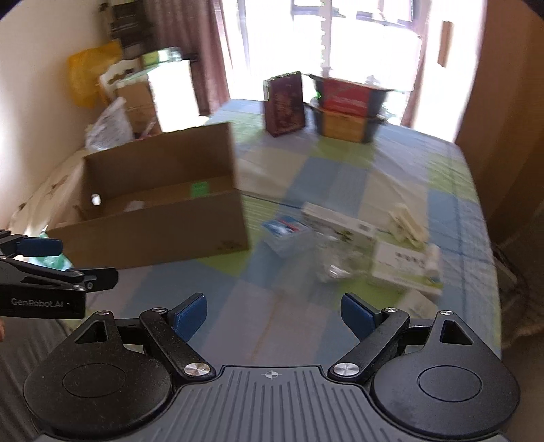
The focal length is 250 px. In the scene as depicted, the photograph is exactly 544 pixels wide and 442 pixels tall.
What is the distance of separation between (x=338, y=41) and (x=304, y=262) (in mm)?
1682

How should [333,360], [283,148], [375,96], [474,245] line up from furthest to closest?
1. [283,148]
2. [375,96]
3. [474,245]
4. [333,360]

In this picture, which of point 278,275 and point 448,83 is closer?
point 278,275

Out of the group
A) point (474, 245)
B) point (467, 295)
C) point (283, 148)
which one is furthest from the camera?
point (283, 148)

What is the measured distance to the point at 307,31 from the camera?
4.430ft

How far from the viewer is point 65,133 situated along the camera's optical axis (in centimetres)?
115.6

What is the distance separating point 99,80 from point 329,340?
1.635 meters

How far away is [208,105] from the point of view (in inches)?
62.06

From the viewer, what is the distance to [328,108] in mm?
541

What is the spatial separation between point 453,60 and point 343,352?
1017 mm

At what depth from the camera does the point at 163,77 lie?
1.051 m

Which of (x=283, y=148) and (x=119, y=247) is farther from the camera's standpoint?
(x=283, y=148)

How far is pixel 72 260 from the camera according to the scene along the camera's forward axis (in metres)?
0.348

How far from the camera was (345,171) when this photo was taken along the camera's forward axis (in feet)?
1.751

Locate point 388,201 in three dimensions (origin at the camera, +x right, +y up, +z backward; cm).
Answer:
(23.6, 6.8, -47.1)

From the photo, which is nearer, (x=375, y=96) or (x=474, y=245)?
(x=474, y=245)

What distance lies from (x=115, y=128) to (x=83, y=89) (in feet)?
1.605

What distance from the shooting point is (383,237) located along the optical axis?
0.417 meters

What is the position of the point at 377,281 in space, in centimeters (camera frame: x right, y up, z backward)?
(15.6, -6.7, -34.5)

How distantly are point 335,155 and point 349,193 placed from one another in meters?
0.137

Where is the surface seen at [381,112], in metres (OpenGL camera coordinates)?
(0.270, 0.298, -0.525)

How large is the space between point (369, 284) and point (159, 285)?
327 mm

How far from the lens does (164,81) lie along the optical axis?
1066 mm
